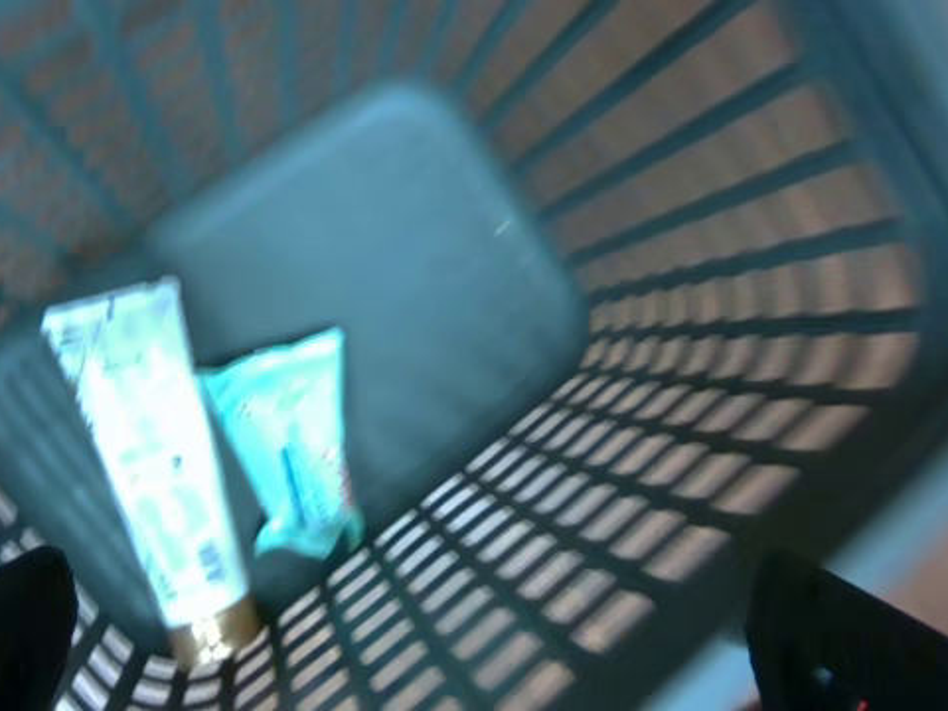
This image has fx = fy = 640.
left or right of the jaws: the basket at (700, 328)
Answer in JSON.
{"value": "right"}

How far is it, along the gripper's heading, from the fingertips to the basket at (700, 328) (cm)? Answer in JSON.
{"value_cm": 22.4}

